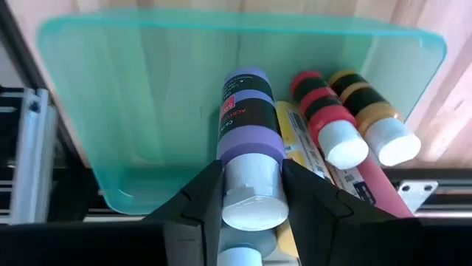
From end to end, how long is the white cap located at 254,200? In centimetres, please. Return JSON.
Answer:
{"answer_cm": 3.3}
